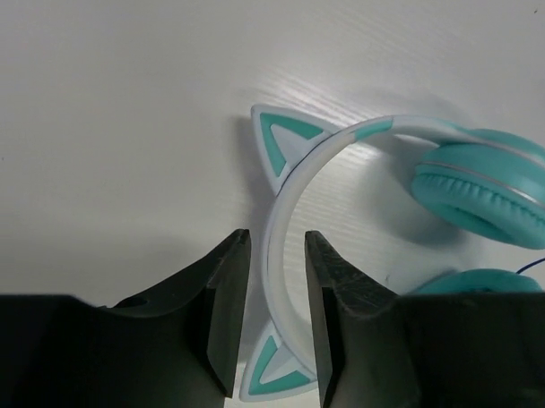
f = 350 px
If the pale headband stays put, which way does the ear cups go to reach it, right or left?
Left.
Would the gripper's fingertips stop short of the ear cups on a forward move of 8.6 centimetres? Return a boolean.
False
